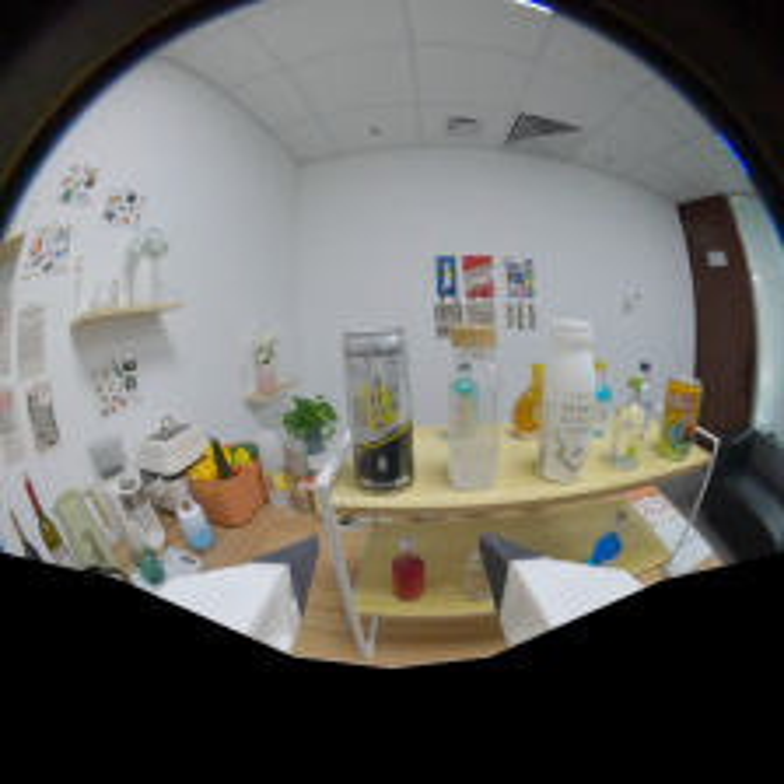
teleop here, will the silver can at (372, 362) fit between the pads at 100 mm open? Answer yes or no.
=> Yes
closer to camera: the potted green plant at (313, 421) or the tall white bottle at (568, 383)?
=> tall white bottle
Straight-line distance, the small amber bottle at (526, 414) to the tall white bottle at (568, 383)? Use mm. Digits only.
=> 133
